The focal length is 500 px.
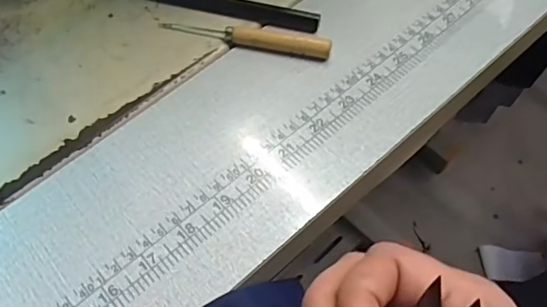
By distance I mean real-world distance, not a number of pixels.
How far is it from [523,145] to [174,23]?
1.028 m

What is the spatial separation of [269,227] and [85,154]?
12.1 cm

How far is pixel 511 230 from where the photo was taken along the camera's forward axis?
108.5 cm

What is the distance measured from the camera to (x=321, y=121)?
1.002 ft

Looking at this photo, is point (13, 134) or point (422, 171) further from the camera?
point (422, 171)

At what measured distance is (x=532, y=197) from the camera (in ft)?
3.815

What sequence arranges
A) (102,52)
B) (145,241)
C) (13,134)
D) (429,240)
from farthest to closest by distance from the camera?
(429,240), (102,52), (13,134), (145,241)

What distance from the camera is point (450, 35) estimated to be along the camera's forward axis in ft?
1.108

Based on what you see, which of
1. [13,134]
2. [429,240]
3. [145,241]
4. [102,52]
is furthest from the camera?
[429,240]

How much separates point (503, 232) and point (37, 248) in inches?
40.70

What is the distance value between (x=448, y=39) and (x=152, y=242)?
0.230 m

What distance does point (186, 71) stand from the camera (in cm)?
32.8

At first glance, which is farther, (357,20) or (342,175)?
(357,20)

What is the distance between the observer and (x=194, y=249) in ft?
0.863

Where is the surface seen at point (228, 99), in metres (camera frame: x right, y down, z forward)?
(-0.029, -0.034, 0.315)

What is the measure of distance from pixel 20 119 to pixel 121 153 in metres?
0.075

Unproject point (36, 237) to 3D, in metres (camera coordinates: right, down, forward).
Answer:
(-0.131, 0.046, 0.267)

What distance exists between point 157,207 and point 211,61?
0.112 metres

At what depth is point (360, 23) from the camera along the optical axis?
1.138 ft

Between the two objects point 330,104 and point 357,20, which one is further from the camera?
point 357,20

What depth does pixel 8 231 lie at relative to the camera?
269mm

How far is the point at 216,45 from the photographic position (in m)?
0.339

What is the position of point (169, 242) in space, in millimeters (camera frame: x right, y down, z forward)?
(-56, 48, 266)
